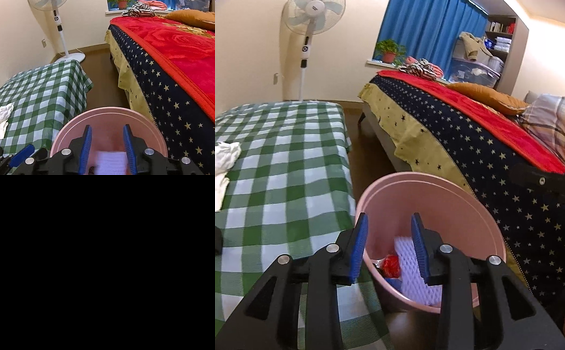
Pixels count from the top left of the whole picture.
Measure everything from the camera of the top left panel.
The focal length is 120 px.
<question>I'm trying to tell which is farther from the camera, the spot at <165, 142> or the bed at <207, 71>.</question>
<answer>the spot at <165, 142></answer>
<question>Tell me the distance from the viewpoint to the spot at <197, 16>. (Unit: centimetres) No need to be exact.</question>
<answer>46 centimetres</answer>
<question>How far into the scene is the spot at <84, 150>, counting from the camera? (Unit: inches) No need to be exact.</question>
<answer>3 inches</answer>
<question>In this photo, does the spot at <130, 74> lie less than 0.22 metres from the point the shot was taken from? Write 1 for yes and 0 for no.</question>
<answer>0</answer>
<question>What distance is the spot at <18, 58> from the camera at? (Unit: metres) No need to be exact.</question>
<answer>0.74 metres</answer>
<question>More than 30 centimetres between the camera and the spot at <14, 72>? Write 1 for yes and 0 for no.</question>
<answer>1</answer>
